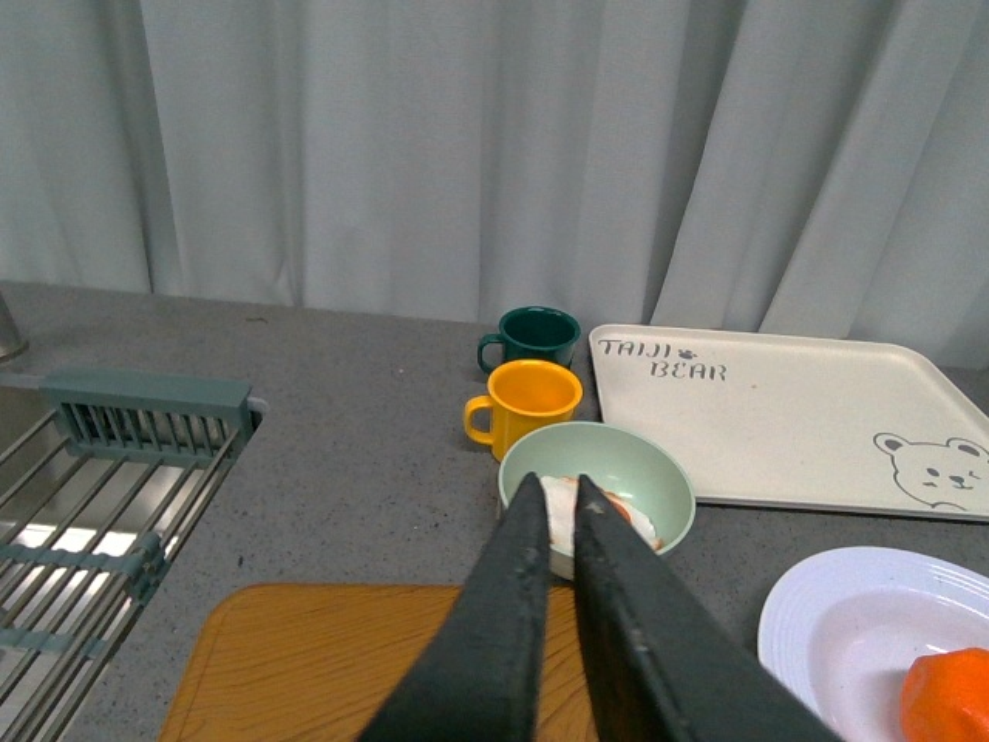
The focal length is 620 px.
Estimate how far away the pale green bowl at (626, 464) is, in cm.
42.5
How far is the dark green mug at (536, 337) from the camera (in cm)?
58.3
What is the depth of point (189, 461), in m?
0.595
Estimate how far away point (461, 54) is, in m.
0.561
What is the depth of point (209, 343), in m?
0.662
